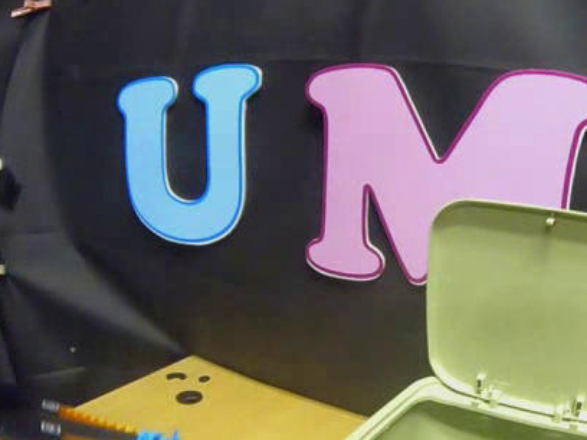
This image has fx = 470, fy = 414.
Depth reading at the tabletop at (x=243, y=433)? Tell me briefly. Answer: 695 millimetres or so.
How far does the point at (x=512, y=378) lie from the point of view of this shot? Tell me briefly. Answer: I'd estimate 324 millimetres.
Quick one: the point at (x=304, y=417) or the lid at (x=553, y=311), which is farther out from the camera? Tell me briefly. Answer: The point at (x=304, y=417) lies farther out.
